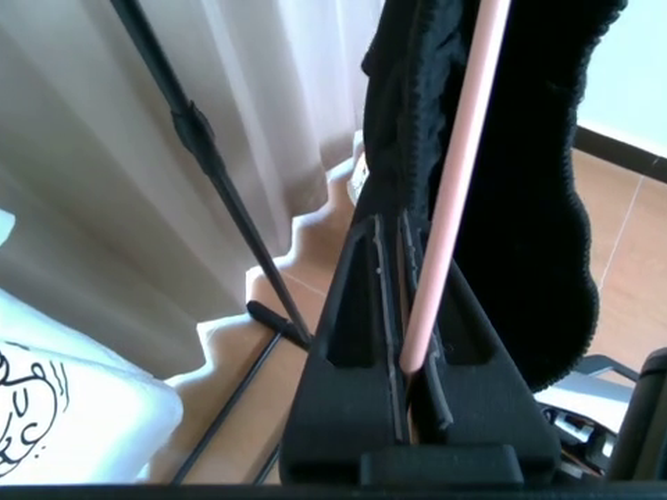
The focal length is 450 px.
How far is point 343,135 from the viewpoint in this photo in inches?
52.16

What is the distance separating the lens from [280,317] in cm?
125.7

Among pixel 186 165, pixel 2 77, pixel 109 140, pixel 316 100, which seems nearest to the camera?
pixel 2 77

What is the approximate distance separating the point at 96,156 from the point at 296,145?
54.8 cm

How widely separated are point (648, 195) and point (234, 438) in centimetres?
140.8

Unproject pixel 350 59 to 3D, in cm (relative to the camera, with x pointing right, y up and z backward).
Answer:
(4.6, 47.9, -113.5)

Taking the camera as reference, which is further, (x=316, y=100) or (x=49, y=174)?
(x=316, y=100)

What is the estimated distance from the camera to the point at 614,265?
124.6 centimetres

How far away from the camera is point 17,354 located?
20.25 inches

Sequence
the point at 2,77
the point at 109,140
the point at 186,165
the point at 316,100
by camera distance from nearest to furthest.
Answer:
the point at 2,77, the point at 109,140, the point at 186,165, the point at 316,100

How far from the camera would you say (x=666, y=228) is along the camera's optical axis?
1291 mm

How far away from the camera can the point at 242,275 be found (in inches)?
49.12

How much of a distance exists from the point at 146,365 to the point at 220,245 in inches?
12.00

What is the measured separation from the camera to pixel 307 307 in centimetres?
128.0

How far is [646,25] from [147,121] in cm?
118.3

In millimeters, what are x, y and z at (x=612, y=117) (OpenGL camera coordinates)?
(849, 404, -1324)

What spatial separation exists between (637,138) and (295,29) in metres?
1.09

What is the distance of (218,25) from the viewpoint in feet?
2.41

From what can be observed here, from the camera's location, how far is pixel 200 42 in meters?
0.73

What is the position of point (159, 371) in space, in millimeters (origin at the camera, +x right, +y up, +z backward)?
(-392, -276, -1046)

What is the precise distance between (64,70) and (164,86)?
227 mm

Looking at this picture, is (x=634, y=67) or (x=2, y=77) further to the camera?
(x=634, y=67)

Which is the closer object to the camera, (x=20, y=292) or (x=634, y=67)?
(x=20, y=292)
